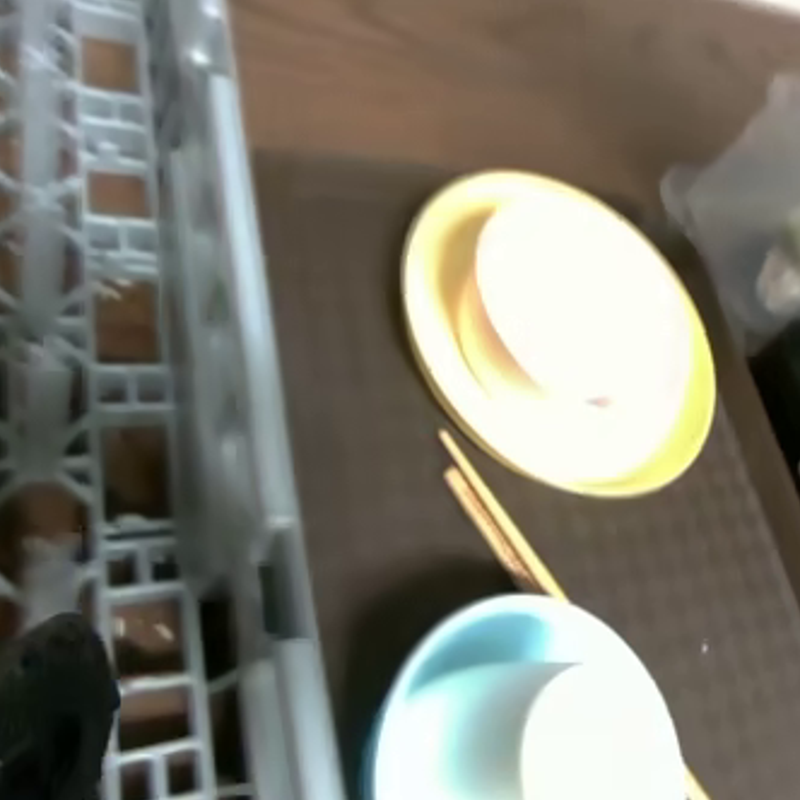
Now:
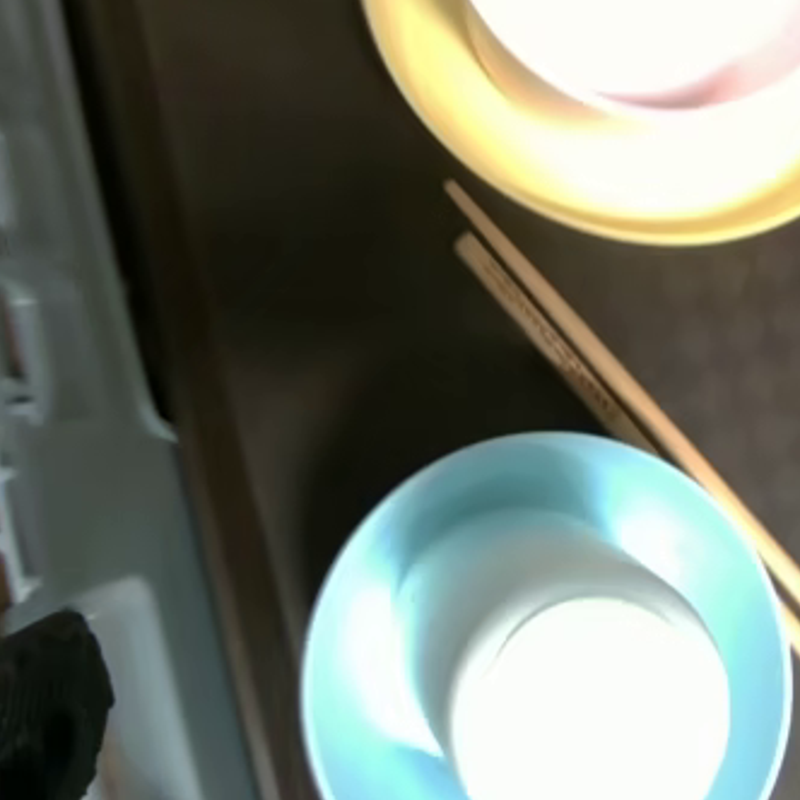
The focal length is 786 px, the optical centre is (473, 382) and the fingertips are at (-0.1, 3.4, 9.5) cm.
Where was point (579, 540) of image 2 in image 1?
[561, 663]
